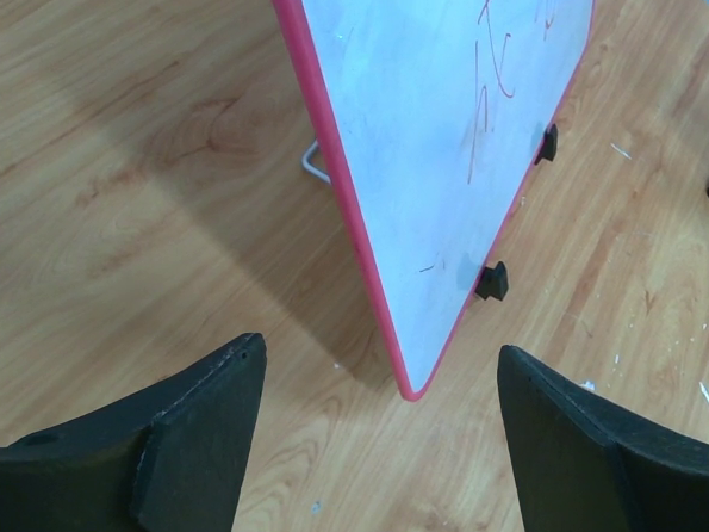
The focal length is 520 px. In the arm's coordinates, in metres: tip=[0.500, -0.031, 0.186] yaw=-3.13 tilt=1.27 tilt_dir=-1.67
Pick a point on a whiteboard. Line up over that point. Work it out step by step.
Whiteboard: at (434, 74)
Going straight down, the gripper lands at: (279, 421)
Offset right in the image: about 0.022 m
Offset up in the image: about 0.117 m
Image right, in the arm's axes = (cos(yaw), sin(yaw)) = (cos(-3.13), sin(-3.13)) = (-1.000, -0.012)
Image up, in the arm's axes = (-sin(yaw), cos(yaw)) = (0.012, -1.000)
Move = offset right * image right + offset up * image up = 0.022 * (-1.000, -0.012) + 0.117 * (0.012, -1.000) = (-0.021, -0.117) m
Goal = tip + move = (0.500, -0.031) + (-0.021, -0.117) = (0.479, -0.148) m
Distance to move = sqrt((-0.021)^2 + (-0.117)^2) = 0.119 m
Already lined up (within 0.02 m)? 0.119 >= 0.02, so no
